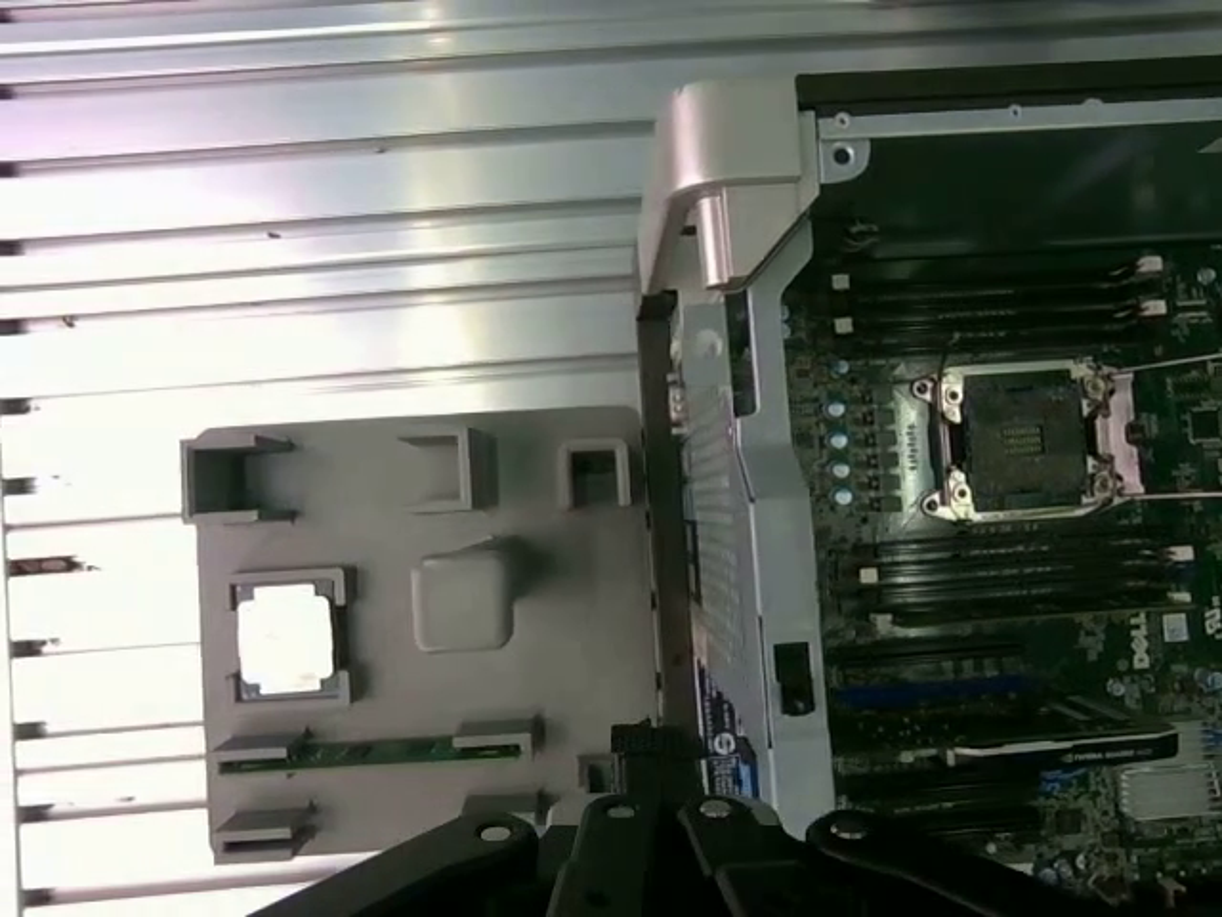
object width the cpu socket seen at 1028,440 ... 9 centimeters
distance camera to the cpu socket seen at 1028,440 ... 36 centimeters
